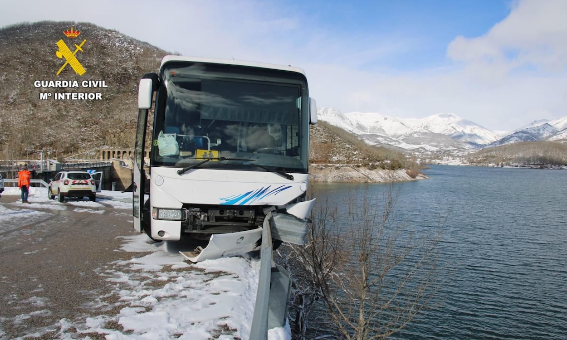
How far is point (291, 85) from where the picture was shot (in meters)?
7.09

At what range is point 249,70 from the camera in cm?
695

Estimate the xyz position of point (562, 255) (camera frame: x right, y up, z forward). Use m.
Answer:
(15.25, -4.67, 21.70)

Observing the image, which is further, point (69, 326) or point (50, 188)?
point (50, 188)

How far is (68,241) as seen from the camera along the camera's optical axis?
9.56 meters

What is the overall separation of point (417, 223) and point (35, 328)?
24.1 meters

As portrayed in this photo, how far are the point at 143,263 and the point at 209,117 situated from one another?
3024 millimetres

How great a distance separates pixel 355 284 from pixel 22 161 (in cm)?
5235

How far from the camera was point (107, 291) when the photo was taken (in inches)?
227

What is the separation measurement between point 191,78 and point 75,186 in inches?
635

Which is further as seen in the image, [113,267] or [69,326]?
[113,267]

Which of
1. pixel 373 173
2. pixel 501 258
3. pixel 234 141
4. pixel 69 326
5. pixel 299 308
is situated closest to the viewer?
pixel 69 326

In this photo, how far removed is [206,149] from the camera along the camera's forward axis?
656cm

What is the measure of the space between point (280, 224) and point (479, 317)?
11822 mm

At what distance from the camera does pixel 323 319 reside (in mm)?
13984

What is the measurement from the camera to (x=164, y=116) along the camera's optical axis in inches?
261

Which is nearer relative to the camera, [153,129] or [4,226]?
[153,129]

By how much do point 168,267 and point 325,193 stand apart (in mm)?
38648

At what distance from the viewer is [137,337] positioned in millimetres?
4281

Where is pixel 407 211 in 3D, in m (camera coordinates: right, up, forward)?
(9.38, -3.17, 30.06)

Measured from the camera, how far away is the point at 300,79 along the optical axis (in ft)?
23.3

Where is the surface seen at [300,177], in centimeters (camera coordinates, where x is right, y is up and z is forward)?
(29, -13, 672)

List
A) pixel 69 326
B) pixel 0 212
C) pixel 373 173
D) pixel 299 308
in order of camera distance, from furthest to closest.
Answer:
1. pixel 373 173
2. pixel 0 212
3. pixel 299 308
4. pixel 69 326
